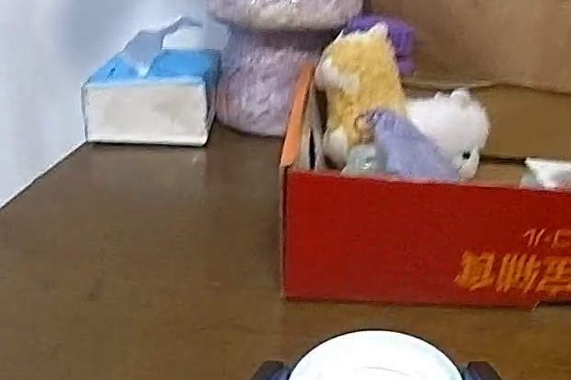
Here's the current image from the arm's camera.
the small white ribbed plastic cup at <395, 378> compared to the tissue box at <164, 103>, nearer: small white ribbed plastic cup
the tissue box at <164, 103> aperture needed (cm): 6.5
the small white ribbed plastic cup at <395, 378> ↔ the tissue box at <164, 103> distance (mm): 432
